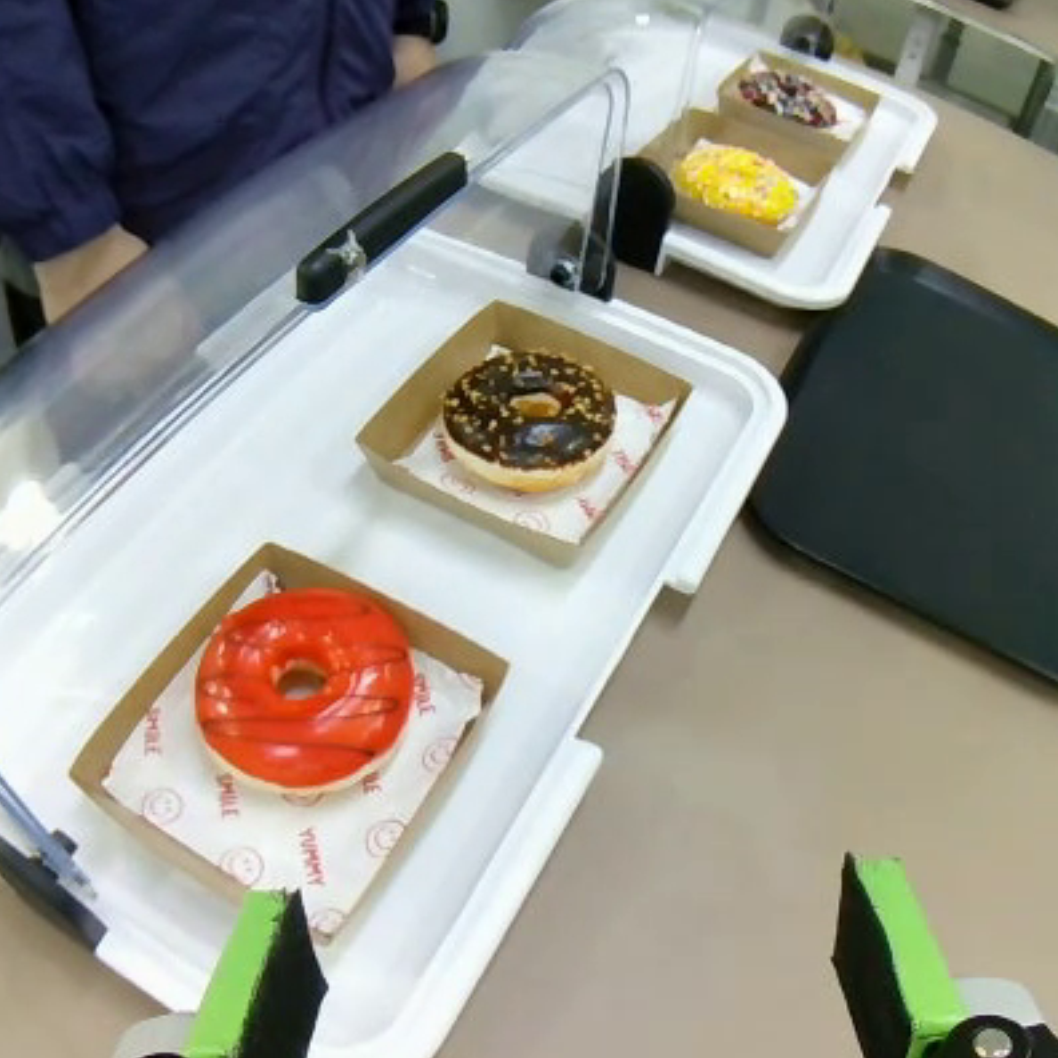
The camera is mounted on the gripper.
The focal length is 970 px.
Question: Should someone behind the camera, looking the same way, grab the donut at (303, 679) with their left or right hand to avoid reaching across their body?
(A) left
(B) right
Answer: A

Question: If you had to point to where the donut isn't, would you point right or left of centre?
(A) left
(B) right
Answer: B

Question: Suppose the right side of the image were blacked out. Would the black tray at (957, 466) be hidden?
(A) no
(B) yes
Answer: B

